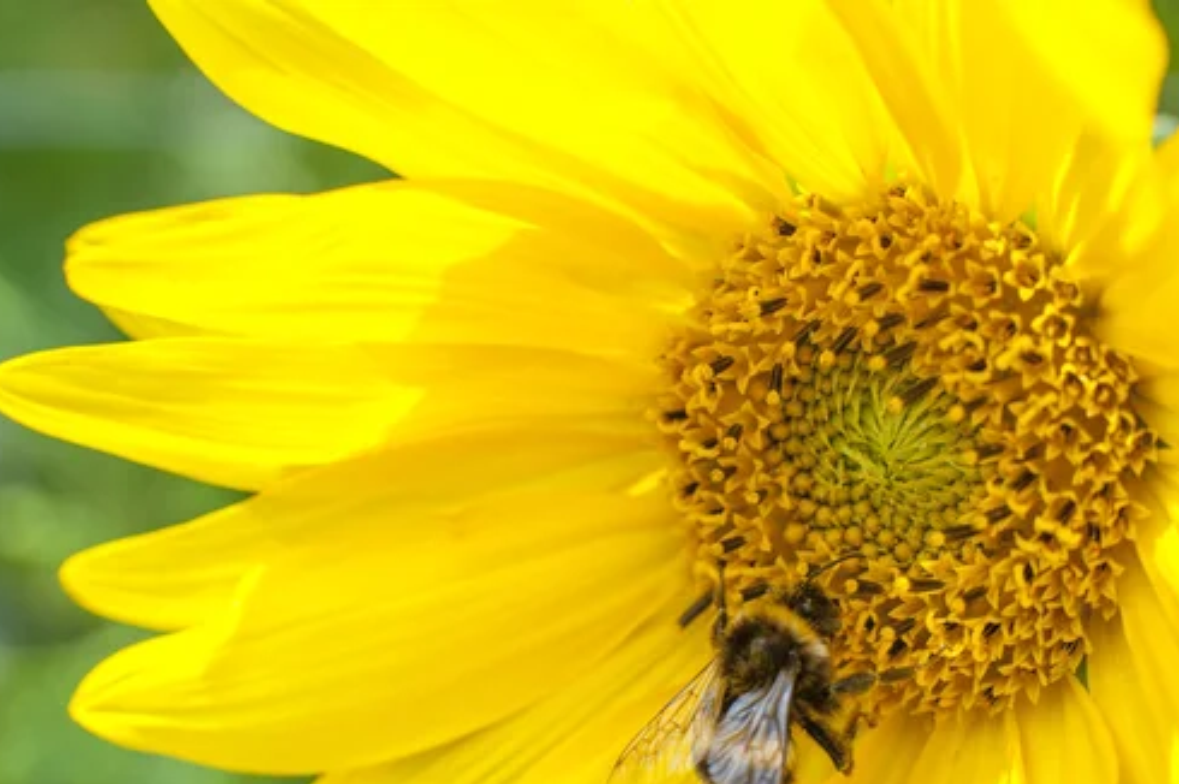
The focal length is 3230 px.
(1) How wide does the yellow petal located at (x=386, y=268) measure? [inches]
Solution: 0.4
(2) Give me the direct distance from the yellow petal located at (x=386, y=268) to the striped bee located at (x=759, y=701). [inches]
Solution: 1.4
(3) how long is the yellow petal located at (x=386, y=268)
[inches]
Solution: 1.5
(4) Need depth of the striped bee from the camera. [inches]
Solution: 7.7
